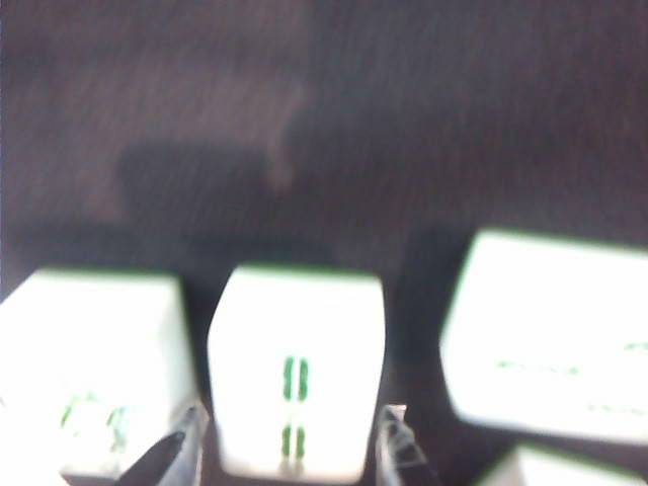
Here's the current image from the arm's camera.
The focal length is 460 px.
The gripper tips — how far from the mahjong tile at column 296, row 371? 15 mm, roughly.
